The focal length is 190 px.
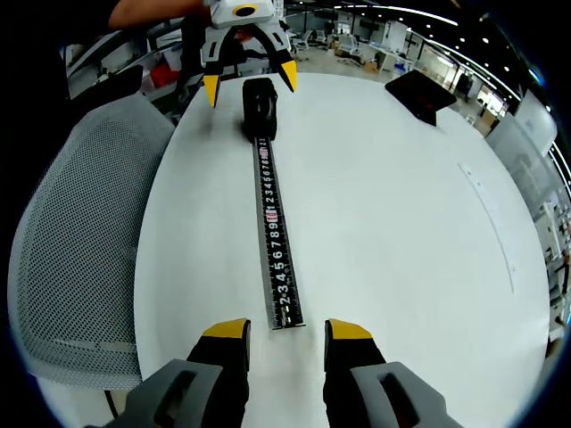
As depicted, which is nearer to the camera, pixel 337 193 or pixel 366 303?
pixel 366 303

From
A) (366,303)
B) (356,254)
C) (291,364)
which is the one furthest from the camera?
(356,254)

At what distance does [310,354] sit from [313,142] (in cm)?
25.8

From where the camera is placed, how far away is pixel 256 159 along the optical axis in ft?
0.74

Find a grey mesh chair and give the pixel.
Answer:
(81, 242)

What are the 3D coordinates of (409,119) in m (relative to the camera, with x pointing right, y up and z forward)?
(0.281, 0.249, 0.316)

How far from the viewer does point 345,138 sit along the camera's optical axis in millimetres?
256

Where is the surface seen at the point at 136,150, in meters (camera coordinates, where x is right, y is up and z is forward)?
(-0.244, 0.124, 0.213)

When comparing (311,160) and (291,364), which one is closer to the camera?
(291,364)

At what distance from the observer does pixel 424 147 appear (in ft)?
0.87

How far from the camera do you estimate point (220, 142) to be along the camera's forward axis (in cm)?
25.3

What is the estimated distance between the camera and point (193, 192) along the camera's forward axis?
0.21 m

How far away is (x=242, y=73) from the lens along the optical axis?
2.759 ft

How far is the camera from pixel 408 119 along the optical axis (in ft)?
1.03

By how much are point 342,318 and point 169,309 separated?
0.526 feet

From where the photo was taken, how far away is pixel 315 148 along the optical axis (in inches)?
9.55

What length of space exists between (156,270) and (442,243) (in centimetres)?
33.3

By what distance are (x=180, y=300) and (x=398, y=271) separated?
0.22 meters
